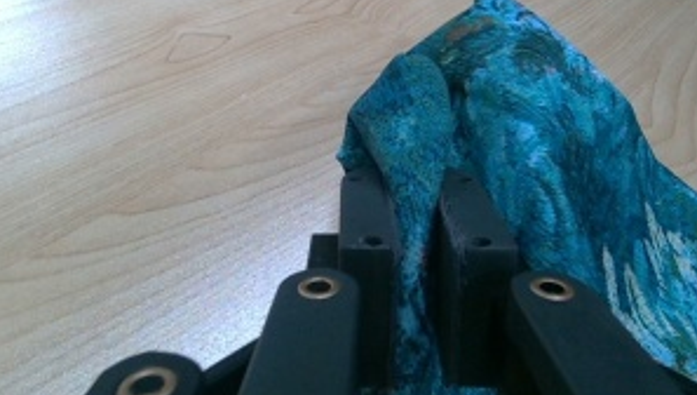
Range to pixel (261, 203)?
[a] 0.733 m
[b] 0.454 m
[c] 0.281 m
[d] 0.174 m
d
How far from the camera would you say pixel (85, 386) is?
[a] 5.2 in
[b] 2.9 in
a
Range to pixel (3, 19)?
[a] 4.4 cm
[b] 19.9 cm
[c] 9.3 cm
b
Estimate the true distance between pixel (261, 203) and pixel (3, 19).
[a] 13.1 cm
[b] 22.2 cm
a
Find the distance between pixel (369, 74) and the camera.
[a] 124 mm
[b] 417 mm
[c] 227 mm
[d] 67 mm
c
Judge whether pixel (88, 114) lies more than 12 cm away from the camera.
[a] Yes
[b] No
a
